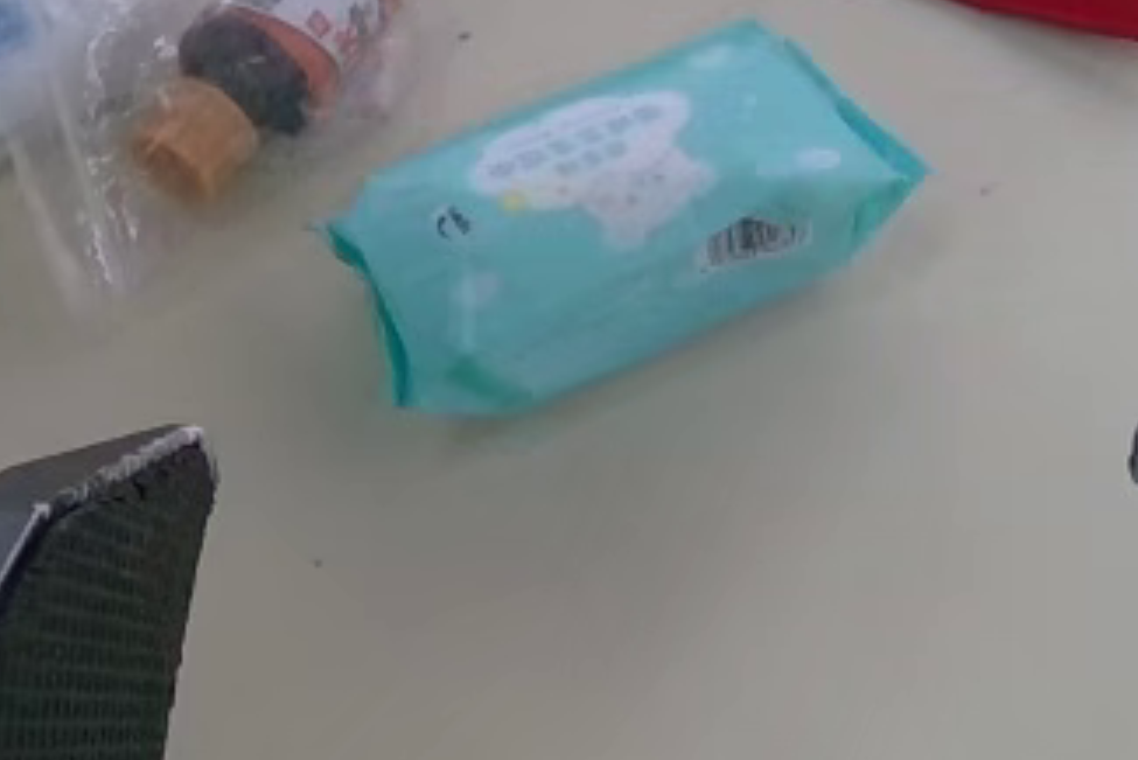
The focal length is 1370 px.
Suppose the small packet at x=558, y=243 and the plastic-wrapped packet at x=246, y=40 swapped spots. In the image, which side of the small packet at x=558, y=243 would the plastic-wrapped packet at x=246, y=40 then be on: right or left?
=> right
If someone who confuses left with right were asked to point at the object on the left here, which would they point at, the plastic-wrapped packet at x=246, y=40 or the small packet at x=558, y=243?
=> the small packet
